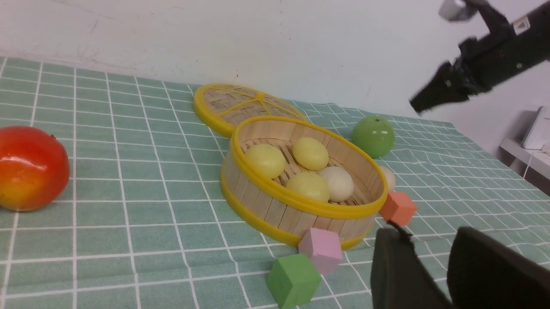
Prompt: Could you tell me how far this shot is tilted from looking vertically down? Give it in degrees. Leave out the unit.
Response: 63

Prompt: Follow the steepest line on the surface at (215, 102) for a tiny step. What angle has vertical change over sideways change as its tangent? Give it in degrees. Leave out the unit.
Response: 1

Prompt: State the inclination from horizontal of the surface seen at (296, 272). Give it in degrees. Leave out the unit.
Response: 5

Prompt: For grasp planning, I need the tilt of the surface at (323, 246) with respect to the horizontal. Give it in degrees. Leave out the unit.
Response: 11

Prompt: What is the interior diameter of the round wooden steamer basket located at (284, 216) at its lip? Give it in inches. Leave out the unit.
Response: 8.5

